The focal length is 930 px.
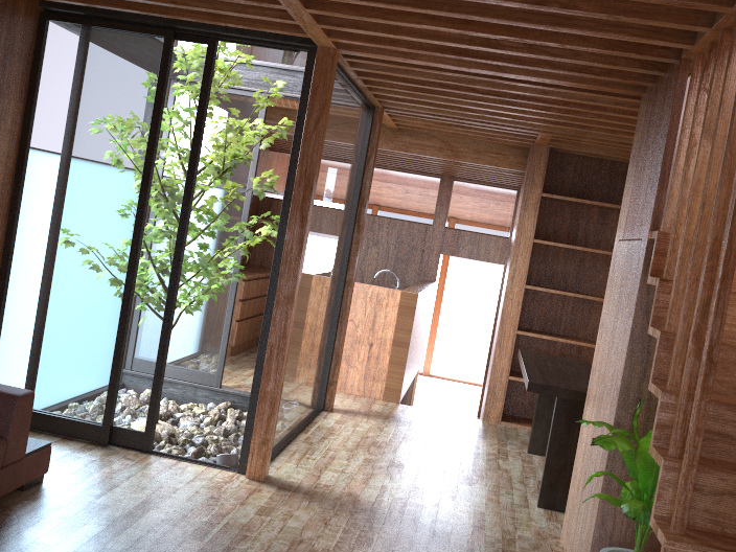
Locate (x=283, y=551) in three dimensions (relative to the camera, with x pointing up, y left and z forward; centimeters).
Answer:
(-117, 36, 395)

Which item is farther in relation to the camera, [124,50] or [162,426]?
[162,426]

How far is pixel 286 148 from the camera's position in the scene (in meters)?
10.2

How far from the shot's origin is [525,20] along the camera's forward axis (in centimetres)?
357

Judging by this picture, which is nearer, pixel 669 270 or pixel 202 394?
pixel 669 270

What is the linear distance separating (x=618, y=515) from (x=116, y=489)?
227cm

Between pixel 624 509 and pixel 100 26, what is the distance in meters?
3.60

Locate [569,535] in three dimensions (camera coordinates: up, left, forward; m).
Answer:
(-1.25, -0.97, 4.51)

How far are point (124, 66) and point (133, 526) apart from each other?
7.99ft

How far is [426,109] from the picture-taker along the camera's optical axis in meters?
6.61

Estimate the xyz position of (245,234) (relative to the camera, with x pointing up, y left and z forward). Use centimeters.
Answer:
(26, 78, 589)

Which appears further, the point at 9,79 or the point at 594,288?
the point at 594,288

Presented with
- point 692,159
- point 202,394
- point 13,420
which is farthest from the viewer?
point 202,394

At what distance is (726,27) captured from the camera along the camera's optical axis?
3170 millimetres

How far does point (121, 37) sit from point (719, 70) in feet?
10.3

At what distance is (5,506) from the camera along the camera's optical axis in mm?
3893

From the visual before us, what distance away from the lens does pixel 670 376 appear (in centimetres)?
306

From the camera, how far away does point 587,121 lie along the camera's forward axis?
233 inches

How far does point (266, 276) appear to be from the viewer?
9474mm

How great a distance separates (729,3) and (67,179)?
11.4 ft

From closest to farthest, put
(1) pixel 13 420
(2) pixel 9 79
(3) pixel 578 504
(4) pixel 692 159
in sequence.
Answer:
1. (4) pixel 692 159
2. (1) pixel 13 420
3. (3) pixel 578 504
4. (2) pixel 9 79

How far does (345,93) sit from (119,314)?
193cm

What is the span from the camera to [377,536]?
4345 mm
